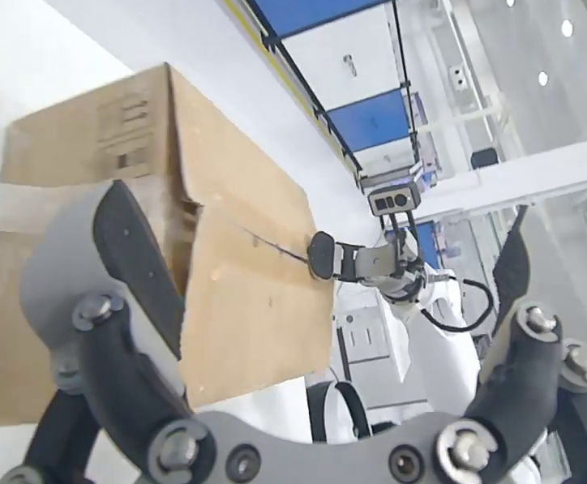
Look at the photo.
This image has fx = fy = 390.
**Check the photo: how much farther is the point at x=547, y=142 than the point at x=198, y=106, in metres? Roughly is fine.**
7.5 meters.

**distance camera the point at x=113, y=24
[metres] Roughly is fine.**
1.4 meters.

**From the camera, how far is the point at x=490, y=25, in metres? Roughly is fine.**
8.1 meters.

